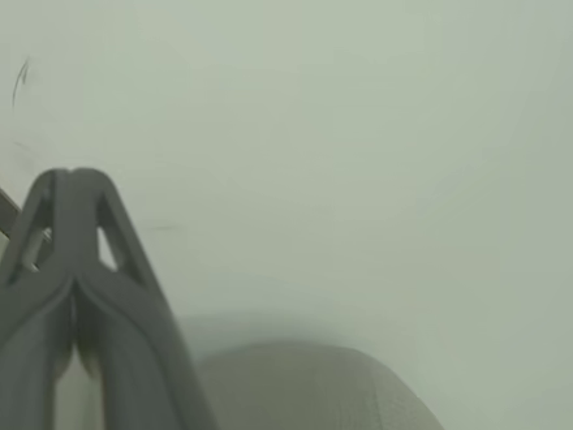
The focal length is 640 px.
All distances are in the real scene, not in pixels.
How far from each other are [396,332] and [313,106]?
34.9cm

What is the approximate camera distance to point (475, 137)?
27.34 inches

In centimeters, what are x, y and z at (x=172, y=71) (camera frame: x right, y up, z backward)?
(-10.7, 14.1, -62.7)

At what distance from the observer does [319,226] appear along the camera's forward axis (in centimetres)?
77.1

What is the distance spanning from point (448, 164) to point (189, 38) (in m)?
0.29

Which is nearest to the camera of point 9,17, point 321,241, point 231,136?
point 9,17

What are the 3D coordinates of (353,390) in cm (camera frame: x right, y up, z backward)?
(6.3, -17.8, -75.3)

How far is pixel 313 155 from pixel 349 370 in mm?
239

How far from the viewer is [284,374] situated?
787mm

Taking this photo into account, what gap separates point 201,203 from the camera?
748 mm

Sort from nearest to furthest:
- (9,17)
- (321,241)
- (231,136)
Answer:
(9,17)
(231,136)
(321,241)

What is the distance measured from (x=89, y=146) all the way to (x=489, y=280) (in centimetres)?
46.9

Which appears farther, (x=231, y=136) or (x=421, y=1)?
(x=231, y=136)

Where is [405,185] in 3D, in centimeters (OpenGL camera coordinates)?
(11.8, 3.3, -73.3)

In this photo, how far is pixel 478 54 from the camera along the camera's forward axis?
0.63 metres

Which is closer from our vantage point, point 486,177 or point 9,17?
point 9,17

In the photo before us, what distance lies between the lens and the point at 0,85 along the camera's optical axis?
62.7 cm

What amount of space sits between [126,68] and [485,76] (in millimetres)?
331

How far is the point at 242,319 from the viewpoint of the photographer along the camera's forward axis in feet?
2.89

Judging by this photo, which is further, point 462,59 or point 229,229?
point 229,229

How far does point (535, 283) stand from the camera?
2.730ft

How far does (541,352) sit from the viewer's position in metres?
0.91

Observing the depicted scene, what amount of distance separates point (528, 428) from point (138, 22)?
76.5 centimetres
